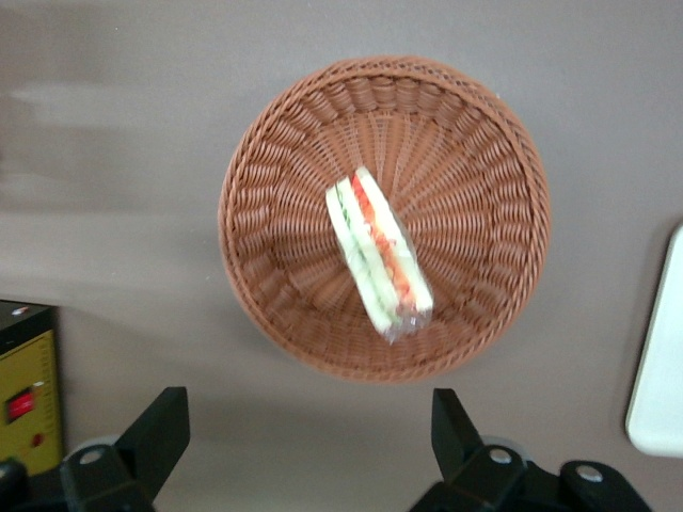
> Along the viewing direction, how far away is pixel (324, 292)?
42.7 cm
> Between pixel (376, 122) and pixel (216, 249), how far is it?
20.7 cm
> camera-to-pixel (368, 272) minus camera-to-pixel (93, 469)?
22.6 cm
> which one closer to camera, pixel (216, 249) or pixel (510, 300)?
pixel (510, 300)
> Is pixel (192, 268) at less than 30 cm from the camera? Return a boolean.
false
> Depth reading at pixel (376, 122)?
38.4 cm
> Not the pixel distance, the real one: how far is pixel (510, 300) from pixel (192, 268)?
32.0 cm
